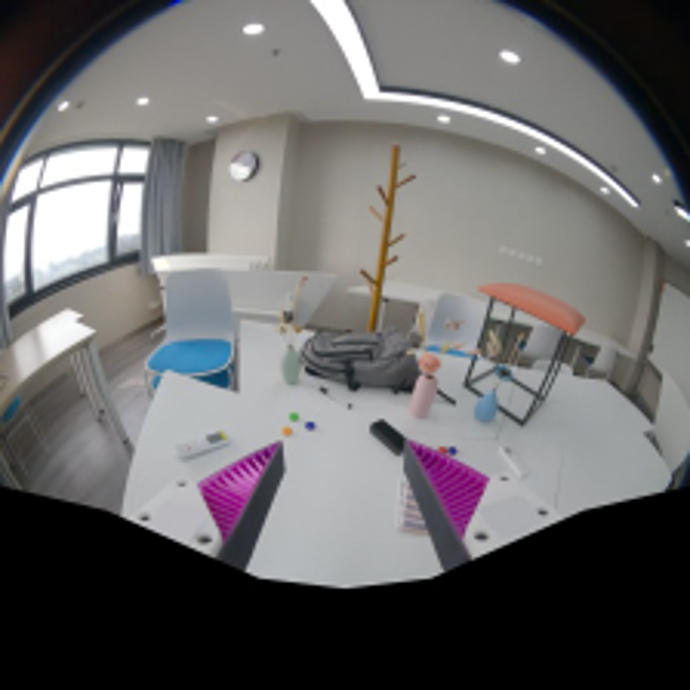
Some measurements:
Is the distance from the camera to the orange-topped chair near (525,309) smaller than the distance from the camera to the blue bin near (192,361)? yes
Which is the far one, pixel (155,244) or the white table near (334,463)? pixel (155,244)
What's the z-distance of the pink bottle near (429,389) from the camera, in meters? 0.832 meters
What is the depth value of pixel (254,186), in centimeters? 231.9 centimeters
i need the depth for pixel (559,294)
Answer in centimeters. 244.8 centimeters
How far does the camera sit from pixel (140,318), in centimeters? 261.7 centimeters
